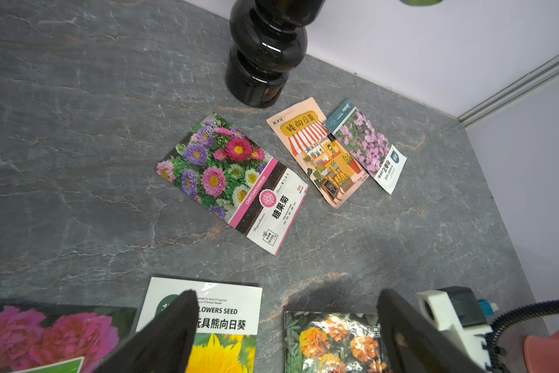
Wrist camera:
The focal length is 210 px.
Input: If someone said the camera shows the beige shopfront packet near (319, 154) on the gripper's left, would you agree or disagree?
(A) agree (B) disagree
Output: B
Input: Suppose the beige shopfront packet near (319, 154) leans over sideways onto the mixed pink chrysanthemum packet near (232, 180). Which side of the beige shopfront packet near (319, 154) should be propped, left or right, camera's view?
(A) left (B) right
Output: A
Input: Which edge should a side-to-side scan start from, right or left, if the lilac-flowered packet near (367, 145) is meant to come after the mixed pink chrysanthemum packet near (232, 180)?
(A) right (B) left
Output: B
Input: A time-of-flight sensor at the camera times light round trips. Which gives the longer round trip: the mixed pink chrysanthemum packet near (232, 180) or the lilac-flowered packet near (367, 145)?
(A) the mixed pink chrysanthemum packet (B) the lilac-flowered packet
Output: B
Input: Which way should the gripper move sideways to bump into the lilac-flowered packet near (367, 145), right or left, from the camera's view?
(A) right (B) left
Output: A
